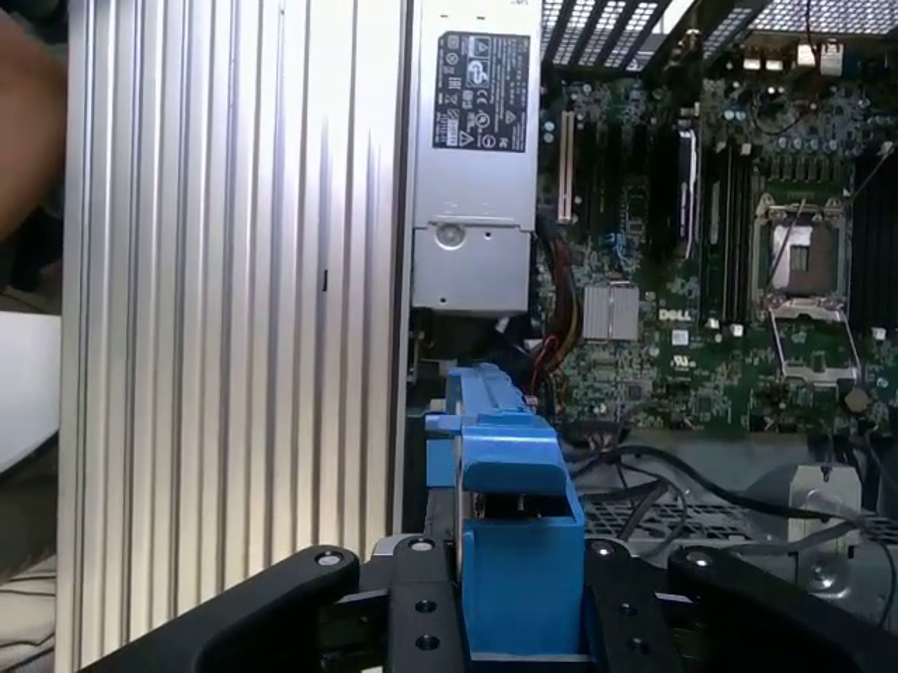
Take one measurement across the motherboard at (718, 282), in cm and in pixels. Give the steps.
Actual span ~ 29.0 cm
Edges: (718, 79), (718, 429)
Span in pixels = 429 - 79 = 350 px
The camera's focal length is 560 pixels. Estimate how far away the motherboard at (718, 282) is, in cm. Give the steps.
Depth = focal length * actual span / span in pixels = 560 * 29.0 / 350 = 46.4 cm
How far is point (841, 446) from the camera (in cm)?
46.3
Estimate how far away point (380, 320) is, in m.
0.483
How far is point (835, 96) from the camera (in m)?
0.455
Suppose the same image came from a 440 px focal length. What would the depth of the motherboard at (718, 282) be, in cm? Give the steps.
Depth = focal length * actual span / span in pixels = 440 * 29.0 / 350 = 36.5 cm
